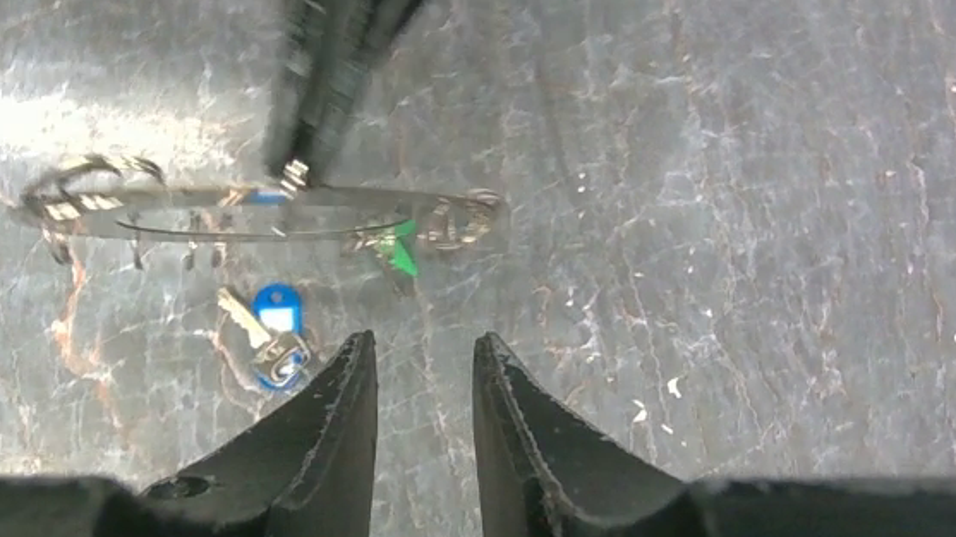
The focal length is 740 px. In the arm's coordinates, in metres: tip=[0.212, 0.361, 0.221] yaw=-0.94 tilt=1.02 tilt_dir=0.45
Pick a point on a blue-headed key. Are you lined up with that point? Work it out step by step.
Blue-headed key: at (277, 319)
Spot straight below the gripper: (308, 343)
Offset right in the picture: about -0.015 m
Offset up in the picture: about 0.011 m
Picture right, in the arm's axes = (cos(yaw), sin(yaw)) = (cos(-0.94), sin(-0.94)) = (0.590, -0.808)
Picture up, in the arm's axes = (-sin(yaw), cos(yaw)) = (0.808, 0.590)
Move = offset right * picture right + offset up * picture up = -0.015 * (0.590, -0.808) + 0.011 * (0.808, 0.590) = (0.000, 0.019) m
Goal = tip + move = (0.212, 0.361) + (0.000, 0.019) = (0.212, 0.380) m
Distance to move = sqrt(0.000^2 + 0.019^2) = 0.019 m
Lined up (within 0.02 m)? 0.019 < 0.02, so yes
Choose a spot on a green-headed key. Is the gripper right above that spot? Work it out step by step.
Green-headed key: at (402, 256)
Spot straight below the gripper: (308, 343)
Offset right in the picture: about 0.046 m
Offset up in the picture: about 0.042 m
Picture right, in the arm's axes = (cos(yaw), sin(yaw)) = (cos(-0.94), sin(-0.94)) = (0.590, -0.808)
Picture up, in the arm's axes = (-sin(yaw), cos(yaw)) = (0.808, 0.590)
Move = offset right * picture right + offset up * picture up = 0.046 * (0.590, -0.808) + 0.042 * (0.808, 0.590) = (0.061, -0.012) m
Goal = tip + move = (0.212, 0.361) + (0.061, -0.012) = (0.273, 0.349) m
Distance to move = sqrt(0.061^2 + (-0.012)^2) = 0.062 m
Lined up (within 0.02 m)? 0.062 >= 0.02, so no
